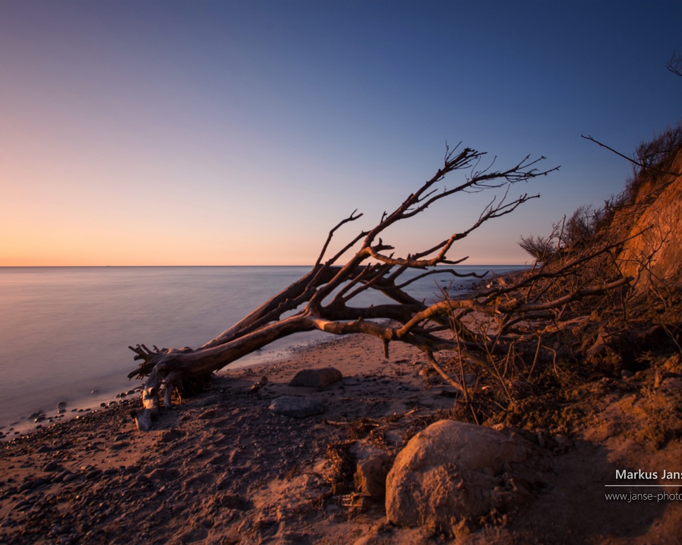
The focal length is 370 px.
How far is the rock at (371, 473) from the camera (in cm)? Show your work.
Edge pixels: (371, 444), (371, 497)
Physical size ≈ 35.2 cm
Size in the image = 497 - 444 = 53 px
Distance from the camera = focal length · physical size / size in the image = 370 · 35.2 / 53 = 245.7 cm
